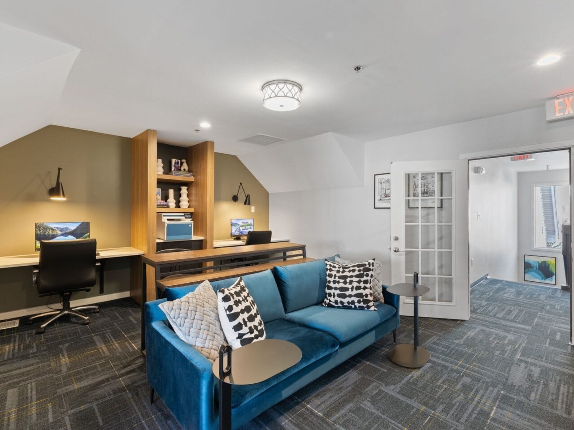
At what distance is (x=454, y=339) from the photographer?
3.06 meters

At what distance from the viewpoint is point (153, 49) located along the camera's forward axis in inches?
74.1

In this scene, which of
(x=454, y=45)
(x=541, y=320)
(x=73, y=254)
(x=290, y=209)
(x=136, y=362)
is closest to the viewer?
(x=454, y=45)

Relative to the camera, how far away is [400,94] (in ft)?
8.89

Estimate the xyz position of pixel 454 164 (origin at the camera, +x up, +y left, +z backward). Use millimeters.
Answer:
(612, -2031, -3538)

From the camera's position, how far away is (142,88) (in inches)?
97.9

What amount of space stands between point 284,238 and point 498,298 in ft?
12.0

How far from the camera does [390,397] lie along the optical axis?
208cm

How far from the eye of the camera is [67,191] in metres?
3.70

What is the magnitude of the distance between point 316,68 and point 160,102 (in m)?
1.64

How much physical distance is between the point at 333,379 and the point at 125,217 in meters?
3.64

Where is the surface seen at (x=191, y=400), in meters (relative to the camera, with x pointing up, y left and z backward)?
(-0.98, 0.51, -1.47)

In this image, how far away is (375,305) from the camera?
2.82 metres

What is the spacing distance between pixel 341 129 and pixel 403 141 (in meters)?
0.95

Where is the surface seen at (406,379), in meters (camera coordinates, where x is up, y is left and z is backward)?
(-1.31, -0.95, -2.31)

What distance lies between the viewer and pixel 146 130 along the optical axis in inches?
150

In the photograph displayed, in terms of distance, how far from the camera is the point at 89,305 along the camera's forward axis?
3835mm

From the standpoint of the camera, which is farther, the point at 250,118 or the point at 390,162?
the point at 390,162

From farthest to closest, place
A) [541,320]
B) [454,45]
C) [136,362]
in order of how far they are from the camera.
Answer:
[541,320], [136,362], [454,45]

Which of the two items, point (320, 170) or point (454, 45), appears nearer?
point (454, 45)

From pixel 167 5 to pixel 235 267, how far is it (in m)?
2.89

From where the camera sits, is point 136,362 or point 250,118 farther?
point 250,118

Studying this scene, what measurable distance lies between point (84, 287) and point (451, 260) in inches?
173
